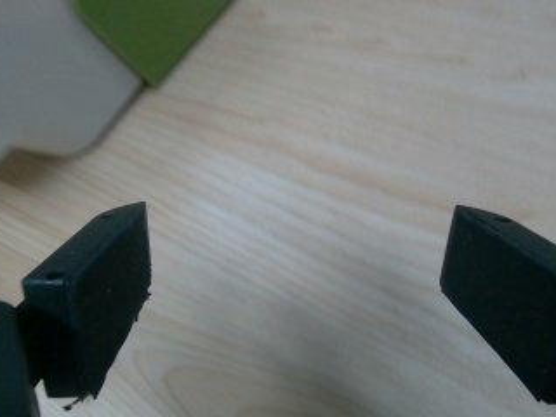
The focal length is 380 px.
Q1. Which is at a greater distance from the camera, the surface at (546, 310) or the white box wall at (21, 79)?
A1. white box wall at (21, 79)

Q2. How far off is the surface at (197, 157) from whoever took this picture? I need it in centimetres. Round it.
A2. 19

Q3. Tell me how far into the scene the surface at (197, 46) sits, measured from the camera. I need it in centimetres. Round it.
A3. 24

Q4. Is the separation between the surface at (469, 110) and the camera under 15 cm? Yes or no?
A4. No.

